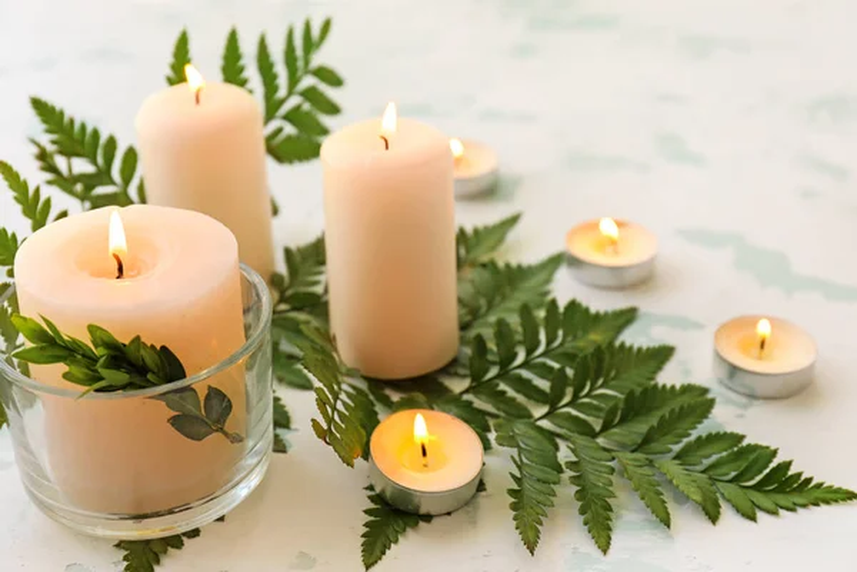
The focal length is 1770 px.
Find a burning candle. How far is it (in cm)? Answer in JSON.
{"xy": [157, 308], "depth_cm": 56.0}
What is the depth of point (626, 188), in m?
0.809
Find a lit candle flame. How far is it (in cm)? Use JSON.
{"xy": [117, 242], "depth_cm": 57.5}
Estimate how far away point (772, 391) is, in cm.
65.7
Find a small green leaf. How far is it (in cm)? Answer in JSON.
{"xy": [644, 484], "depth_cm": 59.9}
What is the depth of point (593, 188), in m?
0.811
